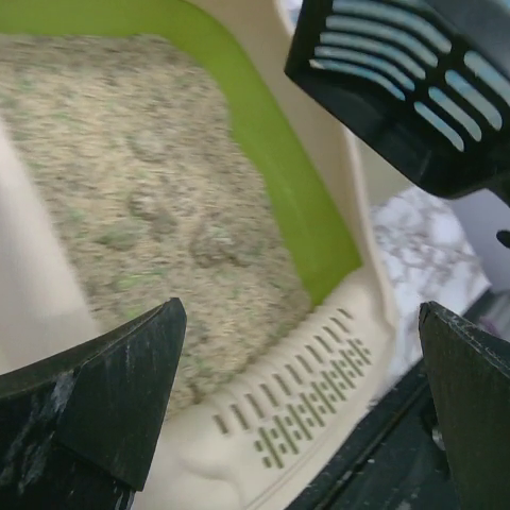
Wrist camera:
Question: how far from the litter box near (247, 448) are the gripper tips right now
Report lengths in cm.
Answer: 11.6 cm

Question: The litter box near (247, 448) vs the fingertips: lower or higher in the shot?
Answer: lower

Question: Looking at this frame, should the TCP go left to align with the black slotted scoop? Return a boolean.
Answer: false

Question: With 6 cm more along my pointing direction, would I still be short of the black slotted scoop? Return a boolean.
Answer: true

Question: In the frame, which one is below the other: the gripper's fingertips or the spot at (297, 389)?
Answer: the spot at (297, 389)

